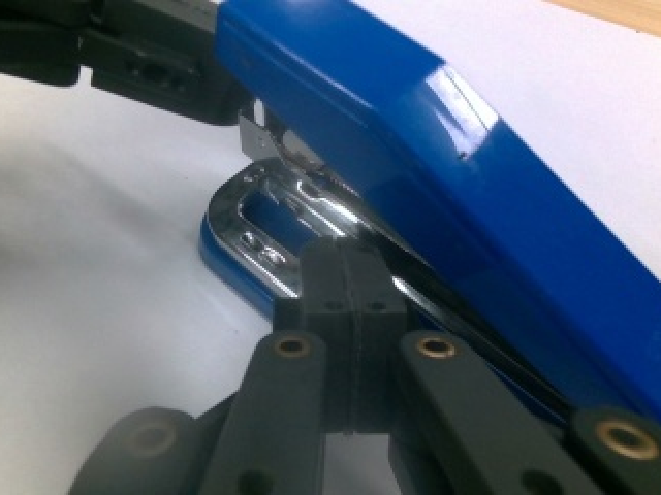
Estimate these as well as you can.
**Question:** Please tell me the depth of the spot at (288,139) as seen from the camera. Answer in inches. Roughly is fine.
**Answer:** 4

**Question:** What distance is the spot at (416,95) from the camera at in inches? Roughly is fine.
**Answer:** 3

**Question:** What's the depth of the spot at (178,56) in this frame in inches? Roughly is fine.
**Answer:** 4

